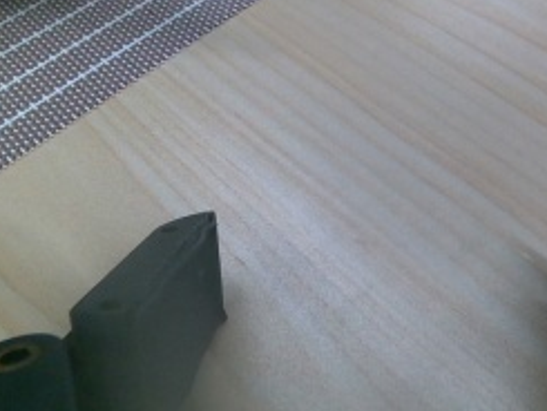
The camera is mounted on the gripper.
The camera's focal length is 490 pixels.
[request] Depth to the point at (519, 338), please.
[reply] Looks like 9.3 cm.
[request] So how far away from us is the point at (295, 215) in this picture?
[reply] 11.6 cm from the camera.
[request] Camera-to-point at (242, 262) range?
[reply] It's about 11.2 cm away.
[request] How far away from the viewer does the point at (199, 32) sit?
[reply] It's about 15.2 cm away.
